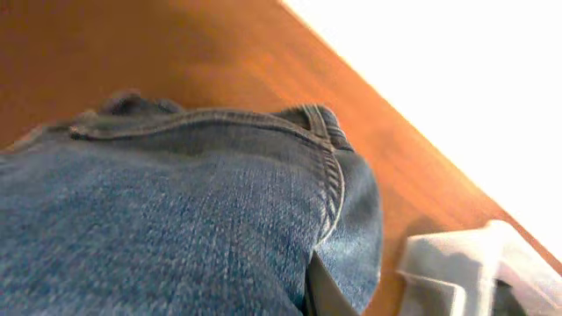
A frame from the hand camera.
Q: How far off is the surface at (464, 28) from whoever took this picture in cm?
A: about 37.4 cm
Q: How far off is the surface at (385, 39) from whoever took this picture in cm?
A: about 43.1 cm
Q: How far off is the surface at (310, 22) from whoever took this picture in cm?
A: about 45.8 cm
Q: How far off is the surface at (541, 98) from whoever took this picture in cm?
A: about 40.6 cm
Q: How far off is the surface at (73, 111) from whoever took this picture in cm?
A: about 28.0 cm
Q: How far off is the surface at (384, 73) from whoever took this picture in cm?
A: about 47.8 cm
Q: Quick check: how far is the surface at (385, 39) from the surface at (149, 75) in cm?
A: about 33.7 cm
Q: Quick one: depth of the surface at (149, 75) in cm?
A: about 32.2 cm
